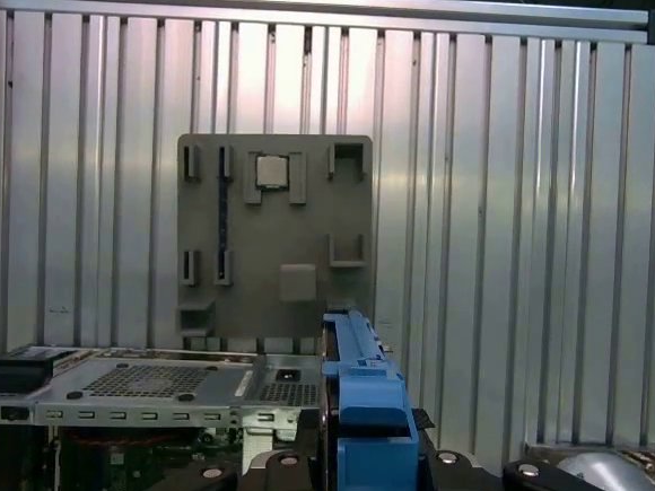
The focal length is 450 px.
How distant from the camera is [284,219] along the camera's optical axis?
480 millimetres

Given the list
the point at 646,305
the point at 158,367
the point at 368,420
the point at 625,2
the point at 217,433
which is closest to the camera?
the point at 368,420

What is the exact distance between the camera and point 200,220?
478mm

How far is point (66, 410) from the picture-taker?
0.309 m

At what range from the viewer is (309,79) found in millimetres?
494

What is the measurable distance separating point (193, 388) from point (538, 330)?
370 millimetres

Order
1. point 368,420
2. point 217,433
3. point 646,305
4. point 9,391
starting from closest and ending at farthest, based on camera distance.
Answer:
point 368,420, point 9,391, point 217,433, point 646,305

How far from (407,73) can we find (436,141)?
0.081 metres

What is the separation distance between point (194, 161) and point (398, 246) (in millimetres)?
232

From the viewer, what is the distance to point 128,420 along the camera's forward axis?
1.021ft

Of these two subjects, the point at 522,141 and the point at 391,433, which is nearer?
the point at 391,433

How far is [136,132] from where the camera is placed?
48.7 centimetres

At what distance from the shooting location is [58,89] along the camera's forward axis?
0.485 metres

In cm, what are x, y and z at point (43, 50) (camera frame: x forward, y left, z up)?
(48.6, 30.6, 21.1)

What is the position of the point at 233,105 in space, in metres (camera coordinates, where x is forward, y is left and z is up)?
(0.490, 0.102, 0.152)

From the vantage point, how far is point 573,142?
19.65 inches

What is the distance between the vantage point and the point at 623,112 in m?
0.500

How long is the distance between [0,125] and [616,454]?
2.497ft

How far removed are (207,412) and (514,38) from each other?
49.2cm

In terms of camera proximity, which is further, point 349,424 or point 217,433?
point 217,433

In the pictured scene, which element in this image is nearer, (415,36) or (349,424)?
(349,424)

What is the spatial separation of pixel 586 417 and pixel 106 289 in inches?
21.75

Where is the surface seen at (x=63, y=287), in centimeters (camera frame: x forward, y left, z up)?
(48.2, 28.5, -4.5)
